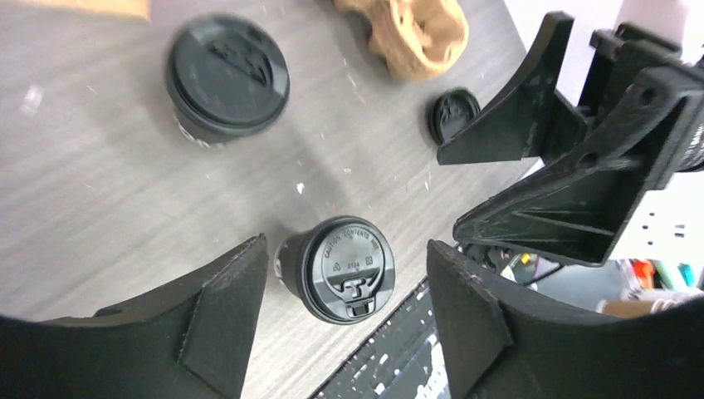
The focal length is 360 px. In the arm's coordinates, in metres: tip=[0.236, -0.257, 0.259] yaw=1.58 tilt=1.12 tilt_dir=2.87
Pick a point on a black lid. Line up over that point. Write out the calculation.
Black lid: pixel (228, 85)
Going straight down, the gripper lands at: (230, 255)
Error right in the picture ~ -0.031 m
Error up in the picture ~ 0.117 m
Picture right, in the arm's axes = (cos(yaw), sin(yaw)) = (cos(1.58), sin(1.58)) = (-0.009, 1.000)
Picture up, in the arm's axes = (-sin(yaw), cos(yaw)) = (-1.000, -0.009)
Move = error right * picture right + error up * picture up = -0.031 * (-0.009, 1.000) + 0.117 * (-1.000, -0.009) = (-0.117, -0.032) m
Target = tip + move = (0.236, -0.257) + (-0.117, -0.032) = (0.119, -0.289) m
Length of the move = sqrt((-0.117)**2 + (-0.032)**2) = 0.121 m
Lined up already (within 0.02 m)? 0.121 >= 0.02, so no
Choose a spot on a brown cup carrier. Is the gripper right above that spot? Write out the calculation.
Brown cup carrier: pixel (417, 60)
Going straight down, the gripper lands at: (230, 255)
Error right in the picture ~ 0.178 m
Error up in the picture ~ 0.219 m
Picture right, in the arm's axes = (cos(yaw), sin(yaw)) = (cos(1.58), sin(1.58)) = (-0.009, 1.000)
Picture up, in the arm's axes = (-sin(yaw), cos(yaw)) = (-1.000, -0.009)
Move = error right * picture right + error up * picture up = 0.178 * (-0.009, 1.000) + 0.219 * (-1.000, -0.009) = (-0.221, 0.176) m
Target = tip + move = (0.236, -0.257) + (-0.221, 0.176) = (0.015, -0.081) m
Length of the move = sqrt((-0.221)**2 + 0.176**2) = 0.283 m
Lined up (within 0.02 m)? 0.283 >= 0.02, so no
